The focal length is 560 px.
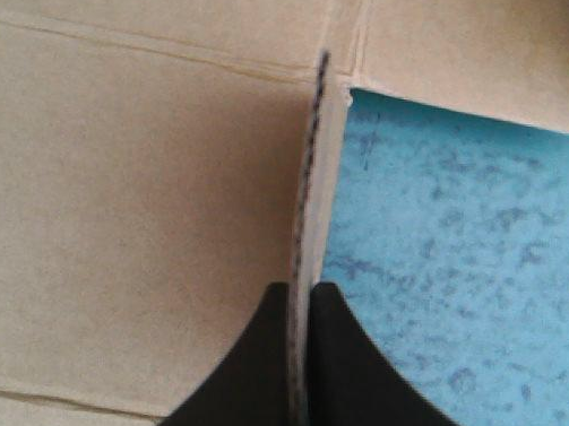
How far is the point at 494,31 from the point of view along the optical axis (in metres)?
0.195

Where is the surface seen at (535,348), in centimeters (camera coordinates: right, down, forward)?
(9.1, 4.9, 20.6)

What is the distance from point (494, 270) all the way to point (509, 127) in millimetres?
52

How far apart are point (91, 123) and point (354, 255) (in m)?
0.098

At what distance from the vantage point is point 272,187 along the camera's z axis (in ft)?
0.617

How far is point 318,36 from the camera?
0.186 meters

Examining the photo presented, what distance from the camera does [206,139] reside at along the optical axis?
183 mm

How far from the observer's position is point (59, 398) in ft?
0.603

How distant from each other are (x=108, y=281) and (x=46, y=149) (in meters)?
0.046

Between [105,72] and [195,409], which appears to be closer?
[195,409]

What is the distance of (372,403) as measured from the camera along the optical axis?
0.076 metres

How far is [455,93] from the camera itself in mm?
195

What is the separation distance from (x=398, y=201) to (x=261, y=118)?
0.056m

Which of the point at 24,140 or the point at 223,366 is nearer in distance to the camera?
the point at 223,366

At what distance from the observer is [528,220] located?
202mm

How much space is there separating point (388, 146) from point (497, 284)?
6.4cm

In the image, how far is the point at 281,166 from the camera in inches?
7.40

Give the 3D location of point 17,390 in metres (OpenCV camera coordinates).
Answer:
(-0.083, 0.055, 0.181)

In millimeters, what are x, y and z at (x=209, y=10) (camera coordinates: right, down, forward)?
(-24, -66, 180)

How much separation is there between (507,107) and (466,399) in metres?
0.105
